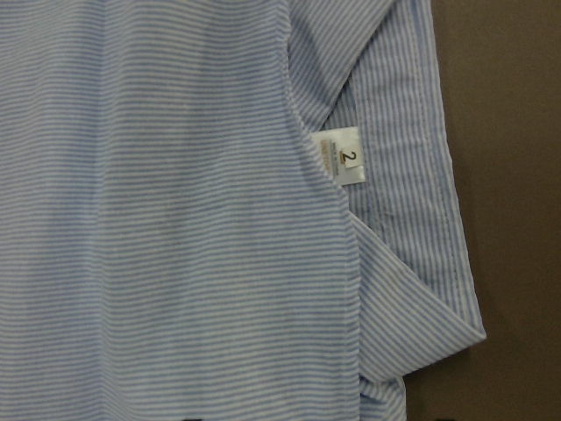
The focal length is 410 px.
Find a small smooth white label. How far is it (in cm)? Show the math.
Location: (339, 144)
Edge pixels: (334, 129), (343, 184)
Apparent size = √((343 - 334)² + (184 - 129)²) = 56 px
True size ≈ 2.5 cm
Depth = focal length · true size / apparent size = 410 · 2.5 / 56 = 18.3 cm
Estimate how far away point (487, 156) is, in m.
0.174
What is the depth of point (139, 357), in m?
0.182
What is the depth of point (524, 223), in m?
0.170
